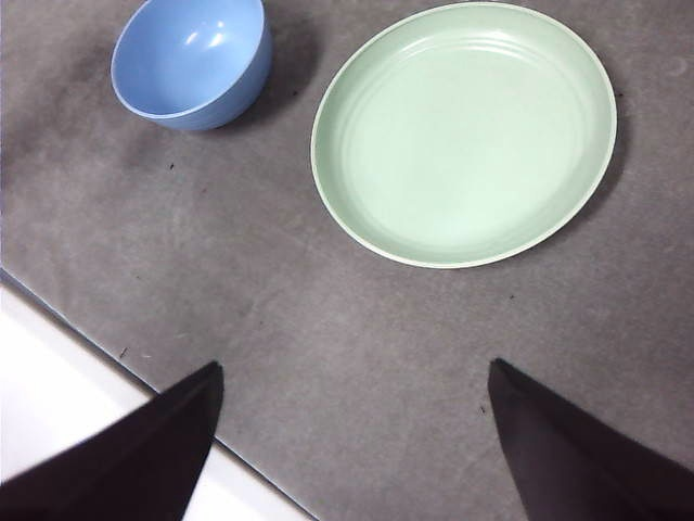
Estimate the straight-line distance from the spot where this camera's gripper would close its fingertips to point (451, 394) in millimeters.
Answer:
196

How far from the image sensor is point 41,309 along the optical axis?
0.41 metres

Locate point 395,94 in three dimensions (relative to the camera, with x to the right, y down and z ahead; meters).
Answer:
(0.031, -0.127, 0.378)

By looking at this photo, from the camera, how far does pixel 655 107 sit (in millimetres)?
325

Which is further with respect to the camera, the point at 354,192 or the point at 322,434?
the point at 354,192

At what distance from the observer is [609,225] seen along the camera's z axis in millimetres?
310

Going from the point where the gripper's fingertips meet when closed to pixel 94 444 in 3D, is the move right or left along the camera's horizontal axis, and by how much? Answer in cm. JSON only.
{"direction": "left", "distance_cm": 4.5}

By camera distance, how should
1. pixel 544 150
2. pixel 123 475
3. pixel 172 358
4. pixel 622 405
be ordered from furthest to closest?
pixel 172 358
pixel 544 150
pixel 622 405
pixel 123 475

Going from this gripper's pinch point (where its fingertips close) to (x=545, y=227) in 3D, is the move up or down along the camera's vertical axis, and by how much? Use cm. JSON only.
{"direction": "up", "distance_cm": 4.9}

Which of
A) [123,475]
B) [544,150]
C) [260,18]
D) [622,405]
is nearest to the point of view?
[123,475]

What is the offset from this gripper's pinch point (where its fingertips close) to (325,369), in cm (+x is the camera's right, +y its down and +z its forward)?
(-2.1, 4.5, 20.6)

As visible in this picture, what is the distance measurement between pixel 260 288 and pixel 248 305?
1.5 cm

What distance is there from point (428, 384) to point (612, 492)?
9.43 inches

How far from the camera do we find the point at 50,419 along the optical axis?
1.223 feet

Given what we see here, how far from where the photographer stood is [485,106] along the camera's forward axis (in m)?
0.36

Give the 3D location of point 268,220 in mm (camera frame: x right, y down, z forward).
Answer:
(-68, -30, 379)

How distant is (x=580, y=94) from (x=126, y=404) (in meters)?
0.39

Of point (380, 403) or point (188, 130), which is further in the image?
point (188, 130)

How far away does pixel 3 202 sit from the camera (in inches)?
18.23

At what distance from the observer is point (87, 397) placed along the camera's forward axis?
0.37 m

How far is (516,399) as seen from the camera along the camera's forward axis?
10.3 cm

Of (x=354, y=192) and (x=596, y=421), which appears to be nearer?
(x=596, y=421)

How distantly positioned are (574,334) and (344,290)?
149 millimetres

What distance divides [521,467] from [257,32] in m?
0.40

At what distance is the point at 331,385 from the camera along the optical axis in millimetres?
325

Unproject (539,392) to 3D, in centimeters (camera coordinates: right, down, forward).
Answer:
(3.8, 2.8, 10.1)

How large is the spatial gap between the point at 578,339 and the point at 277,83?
1.015ft
